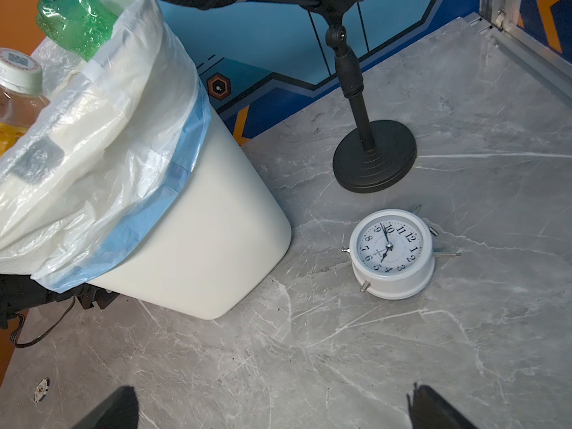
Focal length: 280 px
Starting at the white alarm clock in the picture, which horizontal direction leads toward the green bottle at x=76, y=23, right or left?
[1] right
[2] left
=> 2
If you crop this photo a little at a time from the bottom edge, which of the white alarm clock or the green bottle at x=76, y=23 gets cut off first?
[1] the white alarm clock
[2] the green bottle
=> 1
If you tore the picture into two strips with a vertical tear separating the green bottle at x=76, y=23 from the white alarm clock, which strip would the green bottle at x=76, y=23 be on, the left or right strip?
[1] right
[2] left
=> 2
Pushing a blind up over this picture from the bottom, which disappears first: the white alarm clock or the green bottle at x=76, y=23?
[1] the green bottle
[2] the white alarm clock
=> 2
